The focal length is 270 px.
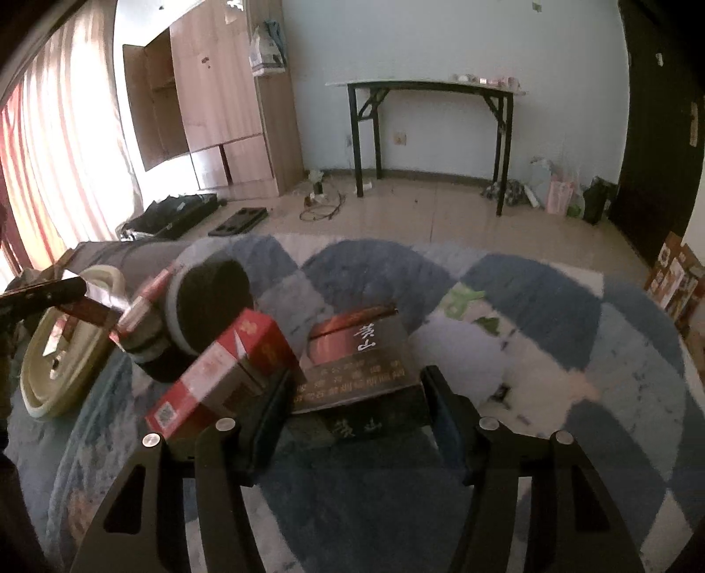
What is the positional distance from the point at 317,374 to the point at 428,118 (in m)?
2.10

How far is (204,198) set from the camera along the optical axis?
179.0 cm

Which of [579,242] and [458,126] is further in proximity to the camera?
[458,126]

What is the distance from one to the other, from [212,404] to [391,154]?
2185 millimetres

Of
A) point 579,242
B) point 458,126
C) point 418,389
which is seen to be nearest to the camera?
point 418,389

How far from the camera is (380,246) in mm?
316

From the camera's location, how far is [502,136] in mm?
1473

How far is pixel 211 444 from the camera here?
0.07m

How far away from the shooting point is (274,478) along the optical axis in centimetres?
13.7

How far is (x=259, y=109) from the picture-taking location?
1406 mm

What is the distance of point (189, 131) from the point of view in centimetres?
158.5

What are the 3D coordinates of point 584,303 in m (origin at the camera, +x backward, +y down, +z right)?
(-0.195, -0.003, 0.224)

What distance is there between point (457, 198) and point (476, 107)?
72.7 centimetres

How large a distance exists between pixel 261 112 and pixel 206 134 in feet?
1.71

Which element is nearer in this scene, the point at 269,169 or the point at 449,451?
the point at 449,451

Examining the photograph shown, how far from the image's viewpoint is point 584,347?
0.16 meters

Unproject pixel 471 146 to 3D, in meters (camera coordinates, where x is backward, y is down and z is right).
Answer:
(-1.642, -1.167, 0.875)
